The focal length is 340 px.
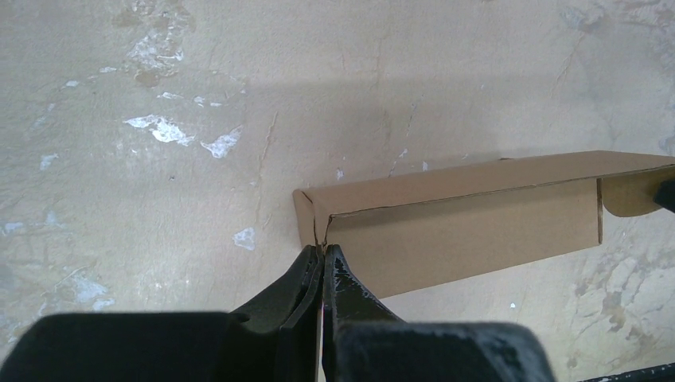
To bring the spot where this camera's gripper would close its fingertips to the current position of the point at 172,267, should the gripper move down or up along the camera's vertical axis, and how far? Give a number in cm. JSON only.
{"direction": "down", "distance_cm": 2.8}

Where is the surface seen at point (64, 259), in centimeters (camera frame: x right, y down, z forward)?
(-18.6, 4.3, 22.6)

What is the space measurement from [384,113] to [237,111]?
108 millimetres

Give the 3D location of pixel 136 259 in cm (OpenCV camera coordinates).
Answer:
(-14.4, 4.6, 23.7)

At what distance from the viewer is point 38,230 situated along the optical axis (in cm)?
22.0

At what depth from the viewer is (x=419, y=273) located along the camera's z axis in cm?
18.4

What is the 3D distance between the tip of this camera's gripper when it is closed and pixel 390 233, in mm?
43

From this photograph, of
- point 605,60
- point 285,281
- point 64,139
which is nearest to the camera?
point 285,281

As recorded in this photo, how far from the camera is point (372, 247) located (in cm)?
17.5

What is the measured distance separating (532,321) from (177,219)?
33.1 cm

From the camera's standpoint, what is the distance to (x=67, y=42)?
0.21 metres

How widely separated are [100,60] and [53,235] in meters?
0.12

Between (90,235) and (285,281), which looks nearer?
(285,281)

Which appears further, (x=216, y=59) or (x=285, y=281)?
(x=216, y=59)

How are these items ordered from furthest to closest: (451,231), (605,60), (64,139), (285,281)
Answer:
(605,60), (64,139), (451,231), (285,281)

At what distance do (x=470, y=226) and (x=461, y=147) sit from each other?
11.4 centimetres

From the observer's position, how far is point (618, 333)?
1.184 ft

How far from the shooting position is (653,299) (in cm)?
36.6

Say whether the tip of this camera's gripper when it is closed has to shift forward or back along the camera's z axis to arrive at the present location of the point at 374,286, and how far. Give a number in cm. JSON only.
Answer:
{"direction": "forward", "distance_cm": 3.0}

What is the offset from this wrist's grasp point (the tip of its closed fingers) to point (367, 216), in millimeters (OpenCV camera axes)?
(20, -14, 24)

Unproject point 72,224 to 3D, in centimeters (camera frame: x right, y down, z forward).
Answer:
(-17.8, 2.0, 22.4)

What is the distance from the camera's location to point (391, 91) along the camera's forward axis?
26.2 cm

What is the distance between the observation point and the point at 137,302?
241 millimetres

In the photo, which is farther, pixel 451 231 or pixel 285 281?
pixel 451 231

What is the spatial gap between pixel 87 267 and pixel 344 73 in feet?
0.73

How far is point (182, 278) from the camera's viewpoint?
0.807 ft

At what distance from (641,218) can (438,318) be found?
238 millimetres
